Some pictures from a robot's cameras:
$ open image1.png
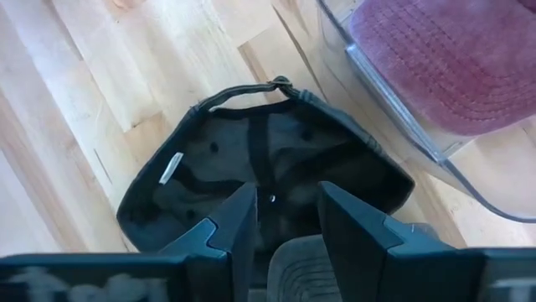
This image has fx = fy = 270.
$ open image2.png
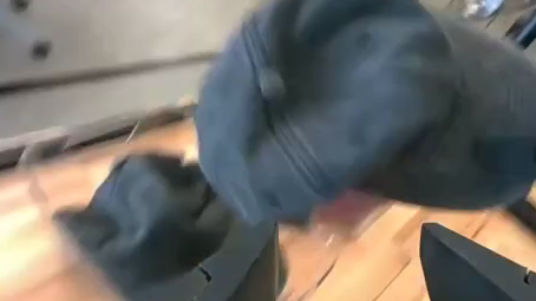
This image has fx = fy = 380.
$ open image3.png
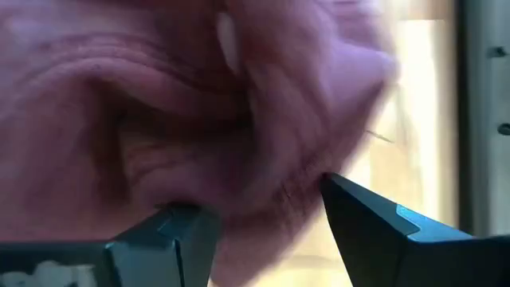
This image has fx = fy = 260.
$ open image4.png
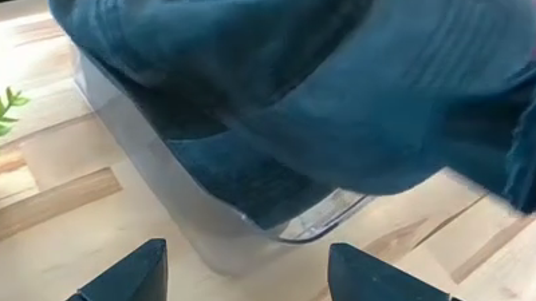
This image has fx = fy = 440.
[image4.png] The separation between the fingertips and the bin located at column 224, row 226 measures 22cm.
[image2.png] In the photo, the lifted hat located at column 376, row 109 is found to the right of the gripper.
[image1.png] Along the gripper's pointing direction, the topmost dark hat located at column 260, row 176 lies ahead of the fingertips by 12cm.
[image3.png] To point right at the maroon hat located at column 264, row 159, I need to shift 1cm to the left and 2cm up.
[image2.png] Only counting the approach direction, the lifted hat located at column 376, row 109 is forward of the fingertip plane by 10cm.
